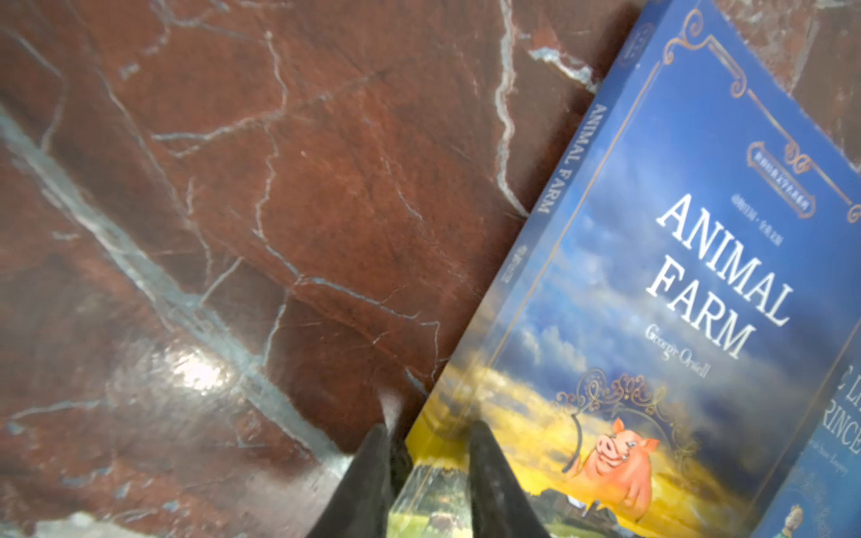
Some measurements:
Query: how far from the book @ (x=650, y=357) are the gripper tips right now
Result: 83 millimetres
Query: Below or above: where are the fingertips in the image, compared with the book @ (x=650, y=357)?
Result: below
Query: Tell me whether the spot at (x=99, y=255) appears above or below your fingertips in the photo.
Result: above
